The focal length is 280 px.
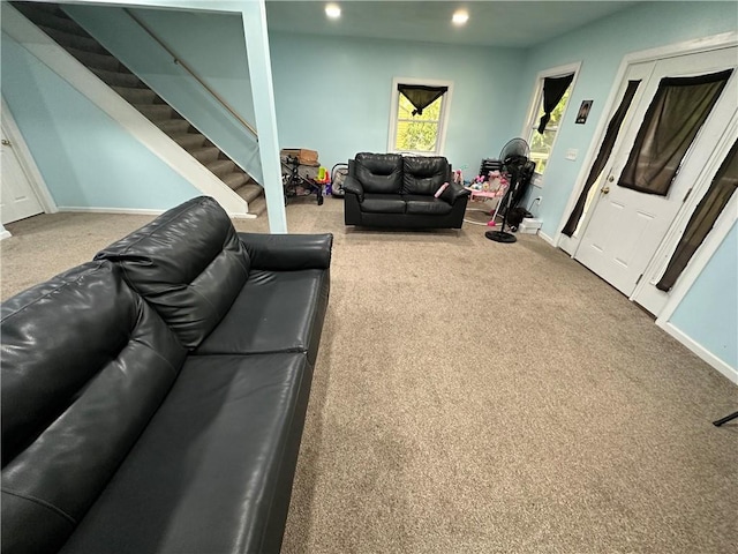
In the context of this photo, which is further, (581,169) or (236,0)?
(581,169)

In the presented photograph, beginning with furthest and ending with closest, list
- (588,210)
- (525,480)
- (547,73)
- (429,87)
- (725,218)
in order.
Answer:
(429,87), (547,73), (588,210), (725,218), (525,480)

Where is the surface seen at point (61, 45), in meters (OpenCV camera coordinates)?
(-3.38, -2.54, 3.12)

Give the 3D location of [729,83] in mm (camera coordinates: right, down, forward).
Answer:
(2437, -1306, 1918)

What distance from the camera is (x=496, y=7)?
115 inches

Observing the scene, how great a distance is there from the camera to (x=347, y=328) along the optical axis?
198 cm

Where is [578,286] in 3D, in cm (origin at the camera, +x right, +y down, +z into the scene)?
(195, 9, 264)

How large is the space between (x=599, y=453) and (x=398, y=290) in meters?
1.56

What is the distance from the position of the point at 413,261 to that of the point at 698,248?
6.77 feet

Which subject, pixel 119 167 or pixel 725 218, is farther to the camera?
pixel 119 167

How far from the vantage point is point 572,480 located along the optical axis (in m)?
1.21

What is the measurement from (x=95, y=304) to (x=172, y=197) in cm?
337

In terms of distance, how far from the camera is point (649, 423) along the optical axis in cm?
145

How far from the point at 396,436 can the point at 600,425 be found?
41.1 inches

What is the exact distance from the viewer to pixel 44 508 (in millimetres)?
634

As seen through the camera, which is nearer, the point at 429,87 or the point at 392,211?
the point at 392,211

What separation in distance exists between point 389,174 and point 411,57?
219 centimetres

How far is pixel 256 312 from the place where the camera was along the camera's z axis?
1451 millimetres

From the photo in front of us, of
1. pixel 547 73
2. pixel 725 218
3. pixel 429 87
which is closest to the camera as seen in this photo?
pixel 725 218

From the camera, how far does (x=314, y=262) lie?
180 cm

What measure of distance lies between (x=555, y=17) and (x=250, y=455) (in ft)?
15.3

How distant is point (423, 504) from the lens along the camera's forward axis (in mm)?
1106

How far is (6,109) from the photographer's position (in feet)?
10.00
